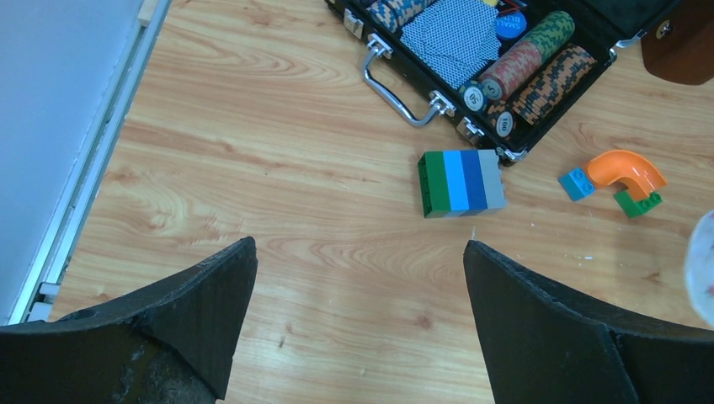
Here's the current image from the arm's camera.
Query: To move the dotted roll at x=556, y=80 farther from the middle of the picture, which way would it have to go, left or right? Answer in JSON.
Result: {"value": "right"}
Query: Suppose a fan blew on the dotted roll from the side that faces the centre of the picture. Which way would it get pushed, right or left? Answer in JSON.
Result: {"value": "right"}
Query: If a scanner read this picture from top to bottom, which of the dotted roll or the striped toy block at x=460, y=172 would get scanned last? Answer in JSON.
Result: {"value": "the striped toy block"}
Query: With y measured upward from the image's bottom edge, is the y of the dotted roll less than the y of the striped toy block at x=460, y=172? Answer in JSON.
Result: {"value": "no"}
